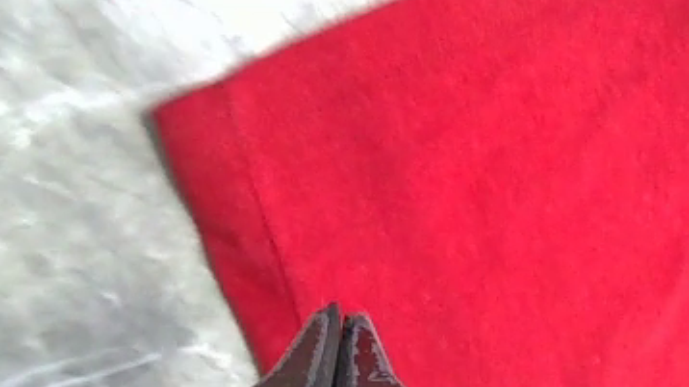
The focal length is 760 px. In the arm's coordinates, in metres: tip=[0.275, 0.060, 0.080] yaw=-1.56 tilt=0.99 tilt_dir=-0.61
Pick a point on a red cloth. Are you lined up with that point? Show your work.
Red cloth: pixel (584, 166)
Where the gripper would land, going straight down: (177, 276)
Offset right in the image ≈ 0.171 m
Offset up in the image ≈ 0.026 m
Image right, in the arm's axes = (cos(yaw), sin(yaw)) = (cos(-1.56), sin(-1.56)) = (0.011, -1.000)
Image up, in the arm's axes = (-sin(yaw), cos(yaw)) = (1.000, 0.011)
Move = offset right * image right + offset up * image up = 0.171 * (0.011, -1.000) + 0.026 * (1.000, 0.011) = (0.028, -0.171) m
Goal = tip + move = (0.275, 0.060) + (0.028, -0.171) = (0.303, -0.111) m
Distance to move = sqrt(0.028^2 + (-0.171)^2) = 0.173 m
Lined up (within 0.02 m)? 0.173 >= 0.02, so no
